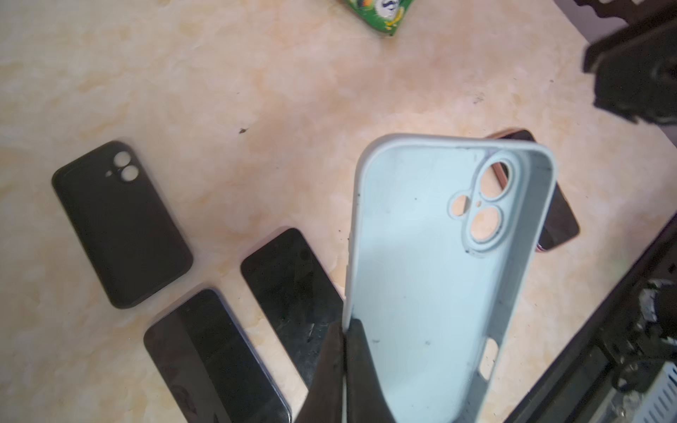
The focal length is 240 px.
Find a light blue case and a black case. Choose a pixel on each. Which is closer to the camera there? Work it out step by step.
Light blue case: pixel (433, 285), depth ~ 10.6 cm
Black case: pixel (137, 251), depth ~ 23.2 cm
Depths: 10.6 < 23.2
Closer: light blue case
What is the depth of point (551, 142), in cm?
34.4
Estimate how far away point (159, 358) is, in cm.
21.3
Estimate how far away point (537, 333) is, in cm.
27.7
